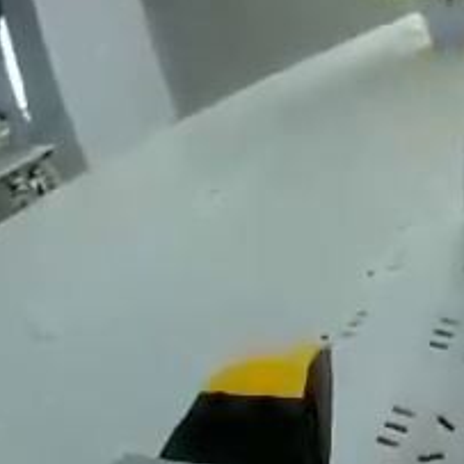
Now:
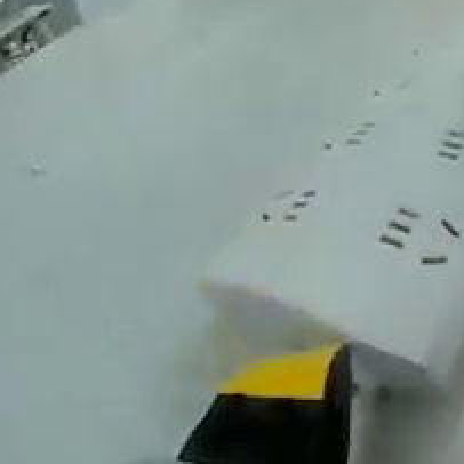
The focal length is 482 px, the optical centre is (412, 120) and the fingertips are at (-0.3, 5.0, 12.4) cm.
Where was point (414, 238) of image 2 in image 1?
[411, 437]
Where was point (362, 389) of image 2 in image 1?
out of view
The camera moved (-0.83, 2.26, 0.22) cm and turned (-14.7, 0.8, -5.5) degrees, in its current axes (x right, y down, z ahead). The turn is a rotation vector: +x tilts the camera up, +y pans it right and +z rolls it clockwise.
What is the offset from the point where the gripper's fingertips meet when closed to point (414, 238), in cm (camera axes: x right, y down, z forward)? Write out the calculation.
Match in image 1: (411, 437)
Lens distortion: too large to triangulate
Depth ~ 13.7 cm
Right of the camera = (x - centre x) * depth / focal length = (414 - 412) * 13.7 / 482 = 0.1 cm
Down from the camera = (y - centre y) * depth / focal length = (238 - 120) * 13.7 / 482 = 3.4 cm
Offset = (right, down, depth) - fingertips = (0.1, 3.4, 13.7) - (-0.3, 5.0, 12.4) = (0.4, -1.6, 1.3) cm
Between the fingers? maybe
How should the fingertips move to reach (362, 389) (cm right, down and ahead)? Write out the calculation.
Match in image 1: out of view, so can't triangulate
Depth ~ 13.3 cm
Right of the camera ~ -1.6 cm
Down from the camera ~ 8.4 cm
Offset = (right, down, depth) - fingertips = (-1.6, 8.4, 13.3) - (-0.3, 5.0, 12.4) = (-1.3, 3.4, 0.9) cm
Between the fingers? no
